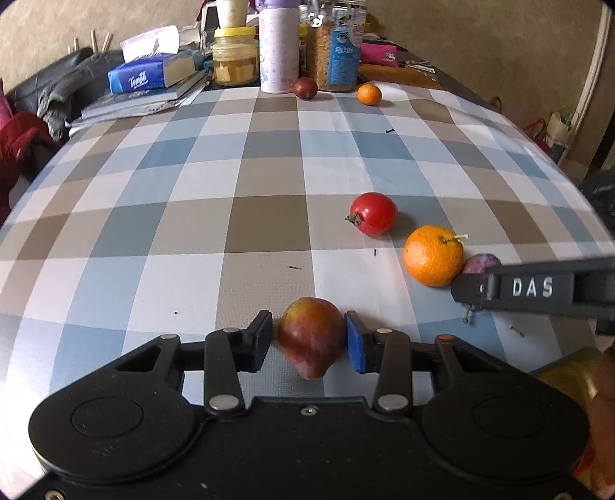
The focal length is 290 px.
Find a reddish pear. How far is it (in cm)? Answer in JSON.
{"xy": [310, 337], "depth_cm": 12.6}
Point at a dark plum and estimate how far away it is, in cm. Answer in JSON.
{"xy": [306, 89], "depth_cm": 38.0}
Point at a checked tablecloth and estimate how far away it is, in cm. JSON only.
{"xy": [192, 231], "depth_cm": 21.4}
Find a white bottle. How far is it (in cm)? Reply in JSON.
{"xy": [279, 50], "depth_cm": 36.1}
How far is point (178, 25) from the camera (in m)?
1.040
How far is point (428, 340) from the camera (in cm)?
16.3
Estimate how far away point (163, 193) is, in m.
0.245
